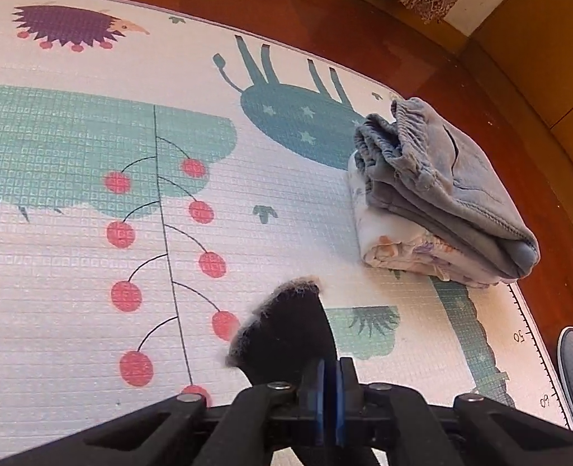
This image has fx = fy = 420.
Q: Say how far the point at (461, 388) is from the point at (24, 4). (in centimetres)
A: I get 71.6 centimetres.
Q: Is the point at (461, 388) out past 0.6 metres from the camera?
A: No
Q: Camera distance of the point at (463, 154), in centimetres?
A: That's 47.8 centimetres.
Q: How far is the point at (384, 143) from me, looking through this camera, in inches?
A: That's 15.2 inches.
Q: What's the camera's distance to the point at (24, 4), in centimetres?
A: The point at (24, 4) sits about 40.8 centimetres away.
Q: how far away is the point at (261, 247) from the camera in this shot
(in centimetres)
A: It's roughly 37.5 centimetres from the lens.
